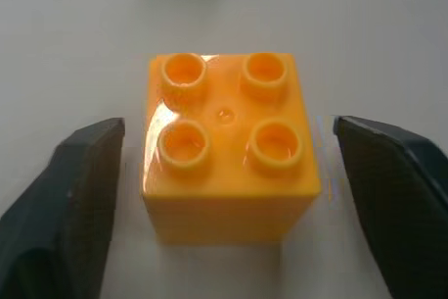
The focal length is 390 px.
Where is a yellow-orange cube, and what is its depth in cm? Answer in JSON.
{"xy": [230, 171], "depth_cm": 7.3}
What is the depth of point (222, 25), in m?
0.14
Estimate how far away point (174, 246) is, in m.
0.09
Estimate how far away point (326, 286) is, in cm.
8.6
